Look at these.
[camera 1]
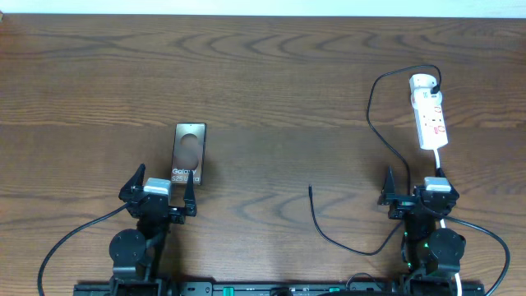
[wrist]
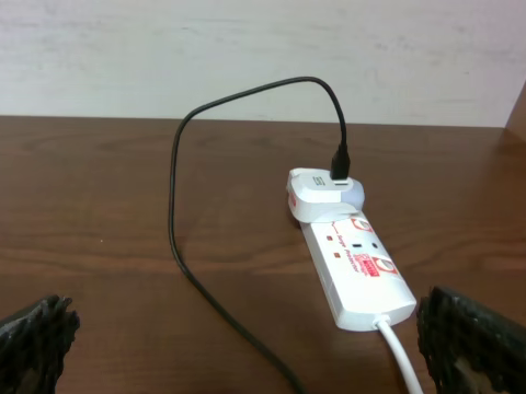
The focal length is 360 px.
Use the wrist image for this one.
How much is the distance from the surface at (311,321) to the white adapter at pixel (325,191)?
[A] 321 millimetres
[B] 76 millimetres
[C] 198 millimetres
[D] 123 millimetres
D
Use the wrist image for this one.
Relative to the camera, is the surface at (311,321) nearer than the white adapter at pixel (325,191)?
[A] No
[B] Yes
B
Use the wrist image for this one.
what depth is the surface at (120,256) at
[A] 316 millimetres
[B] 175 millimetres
A
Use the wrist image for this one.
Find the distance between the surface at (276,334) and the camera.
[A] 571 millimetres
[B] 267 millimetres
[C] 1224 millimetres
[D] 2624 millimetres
B
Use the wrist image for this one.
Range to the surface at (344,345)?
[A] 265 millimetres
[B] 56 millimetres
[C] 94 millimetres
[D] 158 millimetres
A
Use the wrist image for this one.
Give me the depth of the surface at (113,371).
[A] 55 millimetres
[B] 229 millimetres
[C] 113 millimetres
B
